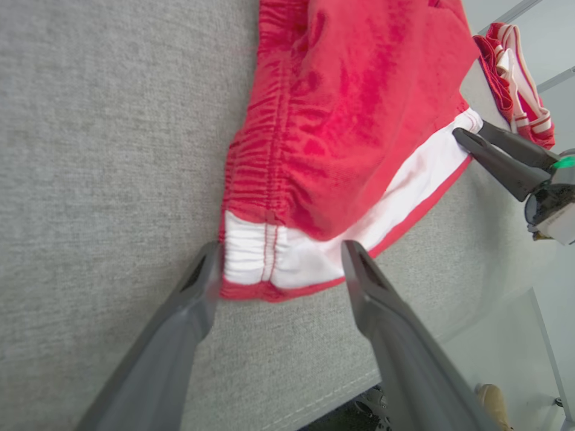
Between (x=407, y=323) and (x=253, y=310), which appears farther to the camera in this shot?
(x=253, y=310)

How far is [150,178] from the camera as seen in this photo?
10.8 cm

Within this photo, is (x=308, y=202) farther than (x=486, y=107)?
No

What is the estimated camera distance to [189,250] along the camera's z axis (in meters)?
0.11

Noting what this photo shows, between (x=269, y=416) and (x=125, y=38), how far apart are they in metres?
0.16

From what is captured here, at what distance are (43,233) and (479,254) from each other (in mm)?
305

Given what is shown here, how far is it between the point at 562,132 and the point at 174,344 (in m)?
1.41

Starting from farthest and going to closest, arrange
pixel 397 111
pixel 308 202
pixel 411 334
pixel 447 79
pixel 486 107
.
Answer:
pixel 486 107 > pixel 447 79 > pixel 397 111 > pixel 308 202 > pixel 411 334

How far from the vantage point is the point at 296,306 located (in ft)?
0.44

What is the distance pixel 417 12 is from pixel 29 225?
16.8cm

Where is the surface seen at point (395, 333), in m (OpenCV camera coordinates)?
(0.026, 0.028, 0.068)

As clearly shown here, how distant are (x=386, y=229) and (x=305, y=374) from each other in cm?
8.4

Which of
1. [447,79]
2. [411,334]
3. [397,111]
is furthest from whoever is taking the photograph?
[447,79]

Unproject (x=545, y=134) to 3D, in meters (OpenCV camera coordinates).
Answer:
(0.348, -0.110, 0.390)

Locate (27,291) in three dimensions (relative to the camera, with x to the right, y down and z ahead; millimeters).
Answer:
(-75, 22, 82)

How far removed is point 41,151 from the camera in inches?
3.54

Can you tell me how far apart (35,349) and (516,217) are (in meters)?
0.45

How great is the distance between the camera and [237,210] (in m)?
0.10

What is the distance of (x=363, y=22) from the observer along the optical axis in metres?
0.12

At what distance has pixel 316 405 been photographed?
5.18 inches

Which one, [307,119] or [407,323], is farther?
[307,119]

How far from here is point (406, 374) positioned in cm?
6.0

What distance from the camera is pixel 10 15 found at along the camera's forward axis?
9.3cm
